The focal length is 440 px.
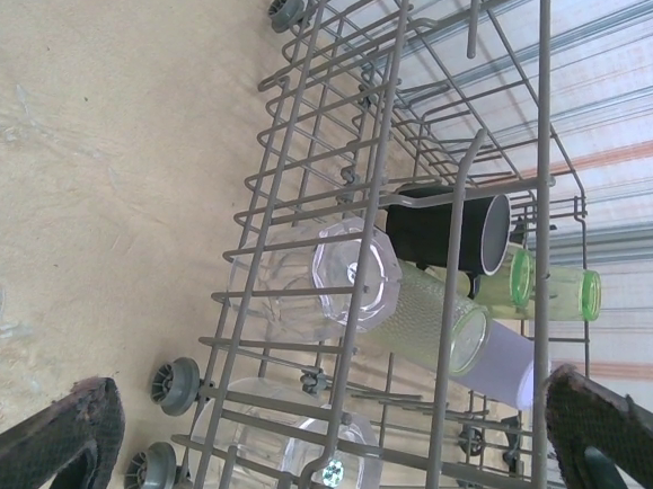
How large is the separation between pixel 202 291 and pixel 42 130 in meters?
0.145

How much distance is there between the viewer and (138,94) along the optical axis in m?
0.305

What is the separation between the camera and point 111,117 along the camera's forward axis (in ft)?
0.945

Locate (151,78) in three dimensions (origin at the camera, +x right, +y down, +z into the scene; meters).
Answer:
(-0.126, -0.120, 0.314)

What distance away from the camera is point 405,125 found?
578mm

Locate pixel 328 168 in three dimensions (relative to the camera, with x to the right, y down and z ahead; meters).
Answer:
(0.002, -0.076, 0.442)

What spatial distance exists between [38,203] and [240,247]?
125mm

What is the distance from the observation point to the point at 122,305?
27.9 centimetres

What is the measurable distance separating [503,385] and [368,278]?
0.217 meters

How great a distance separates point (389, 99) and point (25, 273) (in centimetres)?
22.5

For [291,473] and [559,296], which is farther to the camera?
[559,296]

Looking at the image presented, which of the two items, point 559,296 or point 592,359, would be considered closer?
point 559,296

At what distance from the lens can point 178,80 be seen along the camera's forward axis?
1.085ft

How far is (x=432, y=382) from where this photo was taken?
0.567 meters

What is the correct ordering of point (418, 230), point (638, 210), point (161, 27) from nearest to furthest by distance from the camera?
point (161, 27)
point (418, 230)
point (638, 210)

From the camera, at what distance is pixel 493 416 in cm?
69.1

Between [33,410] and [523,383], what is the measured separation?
1.199ft

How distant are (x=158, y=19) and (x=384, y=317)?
271 millimetres

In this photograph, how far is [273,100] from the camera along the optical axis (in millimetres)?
380

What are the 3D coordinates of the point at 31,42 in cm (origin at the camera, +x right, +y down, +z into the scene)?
(-17.5, -12.0, 25.7)

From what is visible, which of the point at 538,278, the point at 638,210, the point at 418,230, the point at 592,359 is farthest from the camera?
the point at 592,359

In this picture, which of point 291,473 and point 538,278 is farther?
point 291,473

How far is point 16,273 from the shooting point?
0.238 m
